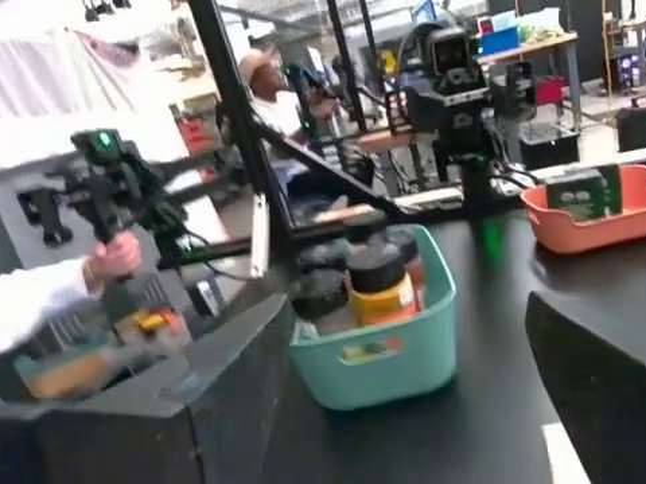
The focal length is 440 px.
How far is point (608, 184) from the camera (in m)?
0.49
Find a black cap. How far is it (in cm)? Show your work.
Location: (374, 264)
Opposite edges: (348, 272), (404, 264)
Span in pixels = sqrt((404 - 348)^2 + (272 - 264)^2) = 57 px
Actual span: about 4.5 cm
Depth = focal length * actual span / span in pixels = 440 * 4.5 / 57 = 34.7 cm
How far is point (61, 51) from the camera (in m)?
2.97
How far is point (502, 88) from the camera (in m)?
0.48
